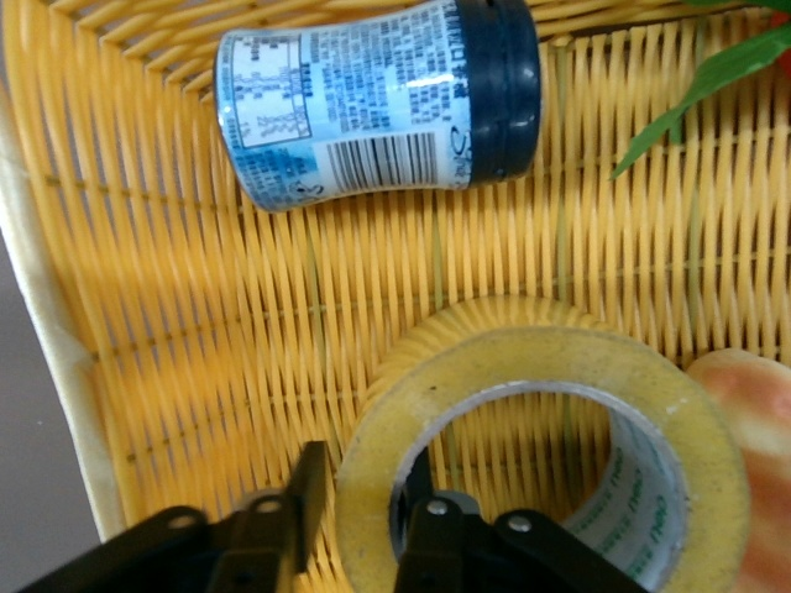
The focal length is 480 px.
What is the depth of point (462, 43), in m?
0.110
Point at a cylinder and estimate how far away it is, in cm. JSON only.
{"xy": [377, 106], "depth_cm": 11.4}
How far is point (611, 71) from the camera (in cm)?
15.2
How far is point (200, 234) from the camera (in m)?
0.162
